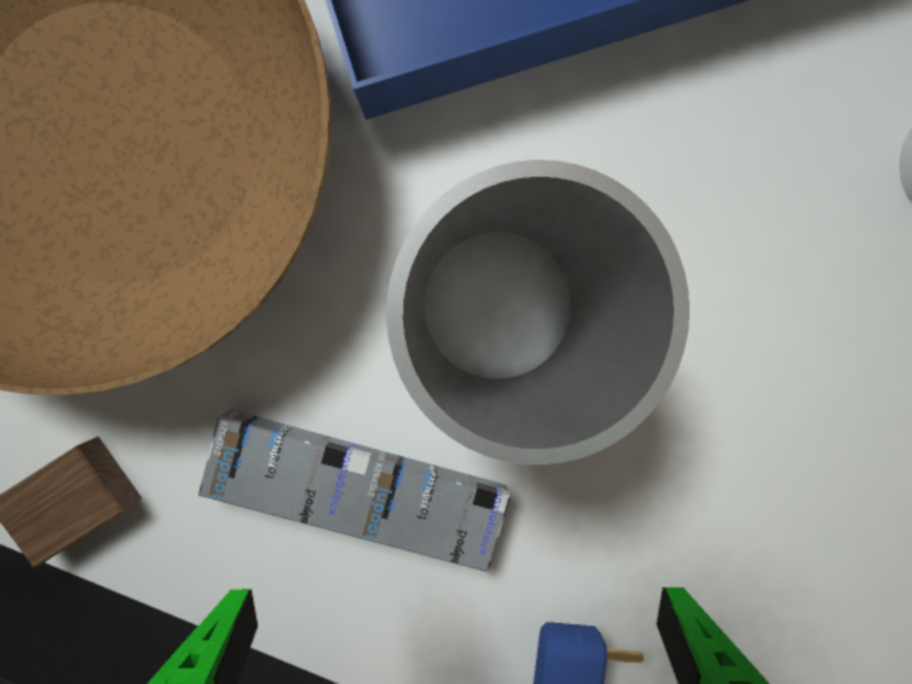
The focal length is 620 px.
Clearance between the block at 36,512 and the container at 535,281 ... 4.9 in
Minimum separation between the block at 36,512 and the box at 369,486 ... 1.1 in
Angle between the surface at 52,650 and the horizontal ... 90 degrees
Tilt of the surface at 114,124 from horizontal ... 0 degrees
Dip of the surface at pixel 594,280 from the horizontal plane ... 88 degrees
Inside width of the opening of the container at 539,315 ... 2.5 in
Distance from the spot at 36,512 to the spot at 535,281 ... 7.9 in
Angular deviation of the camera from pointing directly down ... 5 degrees
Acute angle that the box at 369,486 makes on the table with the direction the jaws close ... 16 degrees
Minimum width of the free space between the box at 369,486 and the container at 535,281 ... 1.4 in
